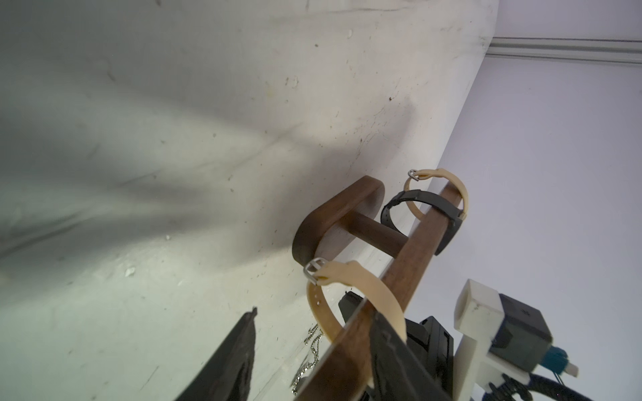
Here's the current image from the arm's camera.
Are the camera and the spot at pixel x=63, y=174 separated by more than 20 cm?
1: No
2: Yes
1
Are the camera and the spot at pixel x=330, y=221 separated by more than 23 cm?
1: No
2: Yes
1
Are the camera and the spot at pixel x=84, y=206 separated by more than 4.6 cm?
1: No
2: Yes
2
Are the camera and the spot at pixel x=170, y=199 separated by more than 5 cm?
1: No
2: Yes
2
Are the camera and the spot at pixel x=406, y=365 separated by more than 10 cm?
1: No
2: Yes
1
